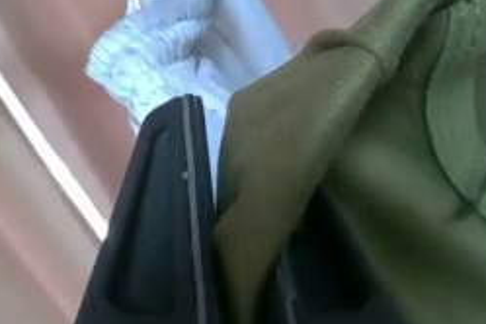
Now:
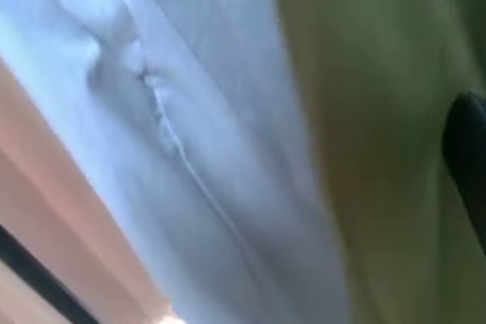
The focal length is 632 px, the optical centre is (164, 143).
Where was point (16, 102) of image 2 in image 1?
[59, 242]
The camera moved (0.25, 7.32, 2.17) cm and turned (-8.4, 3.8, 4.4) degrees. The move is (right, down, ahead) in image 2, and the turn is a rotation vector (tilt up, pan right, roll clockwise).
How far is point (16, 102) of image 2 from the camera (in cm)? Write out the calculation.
In image 1: (59, 242)
Lens distortion: small
Without the rotation = (59, 242) rotated by (8.4, -3.8, -4.4) degrees = (21, 159)
Parallax in y = 159 − 102 = 57 px
Pixels from centre = 159 − 143 = 16 px
Depth = (focal length × move down − pixels from centre × move ahead) ÷ parallax = (632 × 7.32 − 16 × 2.17) ÷ 57 = (4626.24 − 34.72) ÷ 57 = 4591.52 ÷ 57 = 80.6 cm
